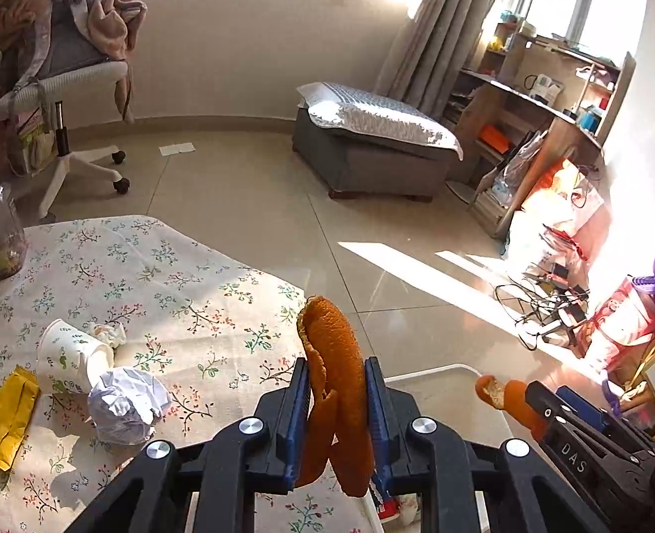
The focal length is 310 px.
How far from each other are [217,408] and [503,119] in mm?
1922

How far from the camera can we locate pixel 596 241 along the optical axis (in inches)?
38.97

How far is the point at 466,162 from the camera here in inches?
66.53

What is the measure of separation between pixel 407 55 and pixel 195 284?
1592mm

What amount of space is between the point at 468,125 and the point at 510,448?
1.844m

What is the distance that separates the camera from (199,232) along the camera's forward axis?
866 mm

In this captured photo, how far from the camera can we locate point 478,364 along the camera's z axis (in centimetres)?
72.3

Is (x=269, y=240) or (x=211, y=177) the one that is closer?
(x=269, y=240)

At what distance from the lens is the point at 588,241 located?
3.371ft

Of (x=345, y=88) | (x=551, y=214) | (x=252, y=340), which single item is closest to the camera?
(x=252, y=340)

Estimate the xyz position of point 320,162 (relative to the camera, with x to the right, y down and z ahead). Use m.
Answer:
(-0.030, -0.429, 1.217)

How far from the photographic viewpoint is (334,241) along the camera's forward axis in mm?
972

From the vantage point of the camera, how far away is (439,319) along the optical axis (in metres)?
0.814

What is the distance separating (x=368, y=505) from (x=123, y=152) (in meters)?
1.621

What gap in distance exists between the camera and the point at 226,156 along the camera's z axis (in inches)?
50.85

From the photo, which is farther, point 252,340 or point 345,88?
point 345,88

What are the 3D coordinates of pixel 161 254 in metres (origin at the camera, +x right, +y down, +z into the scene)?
(-0.255, -0.023, 0.425)

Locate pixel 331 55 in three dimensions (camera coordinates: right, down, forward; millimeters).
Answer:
(13, -1186, 1429)

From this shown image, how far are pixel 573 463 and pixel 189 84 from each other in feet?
6.139

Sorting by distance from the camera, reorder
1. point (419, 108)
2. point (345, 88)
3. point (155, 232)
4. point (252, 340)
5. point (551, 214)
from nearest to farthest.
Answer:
point (252, 340) → point (155, 232) → point (551, 214) → point (345, 88) → point (419, 108)

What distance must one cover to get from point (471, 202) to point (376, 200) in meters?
0.570

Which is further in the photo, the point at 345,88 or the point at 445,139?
the point at 345,88

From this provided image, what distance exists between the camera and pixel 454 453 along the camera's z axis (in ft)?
0.197
